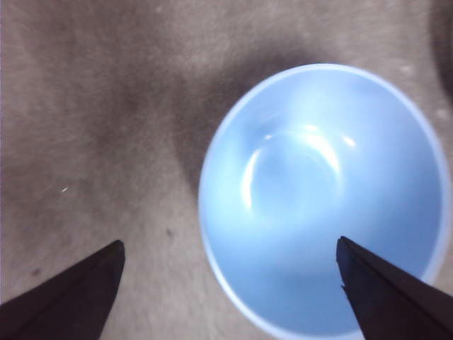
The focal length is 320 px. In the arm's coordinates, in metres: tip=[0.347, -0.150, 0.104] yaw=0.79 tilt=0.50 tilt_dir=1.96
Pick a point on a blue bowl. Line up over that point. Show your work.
Blue bowl: at (324, 155)
Going straight down, the gripper lands at: (219, 238)
Gap right in the picture ≈ 0.074 m
Gap up in the picture ≈ 0.047 m
Picture right, in the arm's axes = (cos(yaw), sin(yaw)) = (cos(0.79), sin(0.79)) = (0.704, 0.710)
Picture up, in the arm's axes = (-sin(yaw), cos(yaw)) = (-0.710, 0.704)
Move = gap right × picture right + gap up × picture up = 0.074 × (0.704, 0.710) + 0.047 × (-0.710, 0.704) = (0.019, 0.086) m
New position = tip + move = (0.347, -0.150) + (0.019, 0.086) = (0.366, -0.064) m
Length of the move = √(0.019² + 0.086²) = 0.088 m
Lined up before the move (within 0.02 m)? 0.088 ≥ 0.02, so no
